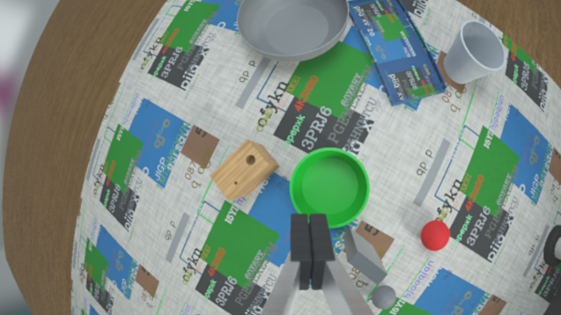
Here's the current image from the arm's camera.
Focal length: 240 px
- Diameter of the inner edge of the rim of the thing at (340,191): 9.7 centimetres
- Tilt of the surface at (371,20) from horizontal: 0°
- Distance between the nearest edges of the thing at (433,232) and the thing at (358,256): 7.4 centimetres
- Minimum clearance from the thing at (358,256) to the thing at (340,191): 1.8 centimetres
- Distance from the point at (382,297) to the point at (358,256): 13.5 centimetres
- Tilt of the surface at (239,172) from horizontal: 0°
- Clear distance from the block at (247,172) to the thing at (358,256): 14.3 centimetres
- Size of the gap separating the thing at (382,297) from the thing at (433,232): 8.1 centimetres
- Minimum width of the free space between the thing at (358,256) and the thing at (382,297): 5.8 centimetres
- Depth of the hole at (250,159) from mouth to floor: 2.1 centimetres
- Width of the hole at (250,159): 1.4 centimetres
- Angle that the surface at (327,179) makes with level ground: 0°
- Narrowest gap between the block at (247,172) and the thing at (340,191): 3.0 centimetres
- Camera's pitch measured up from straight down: 13°
